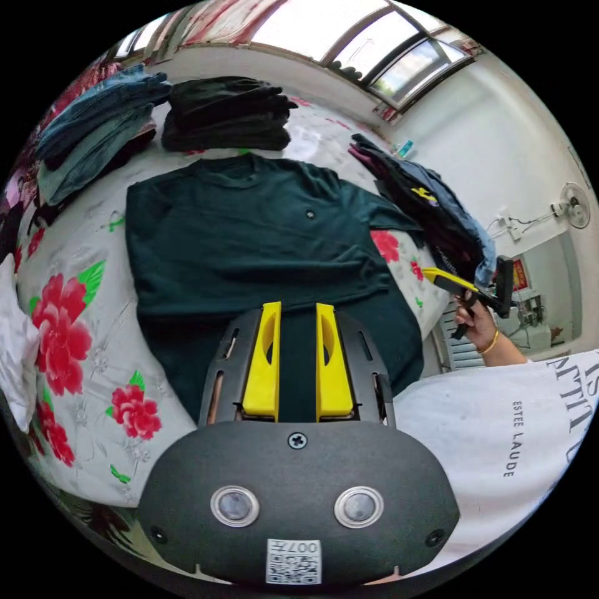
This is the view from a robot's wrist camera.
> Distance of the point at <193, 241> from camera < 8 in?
no
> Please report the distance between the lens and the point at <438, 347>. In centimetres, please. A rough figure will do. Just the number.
249
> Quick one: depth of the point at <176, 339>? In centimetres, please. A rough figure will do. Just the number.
24
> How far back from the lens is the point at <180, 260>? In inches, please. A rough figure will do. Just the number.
11
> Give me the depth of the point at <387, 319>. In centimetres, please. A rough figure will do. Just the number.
46
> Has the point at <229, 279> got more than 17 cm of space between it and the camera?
yes
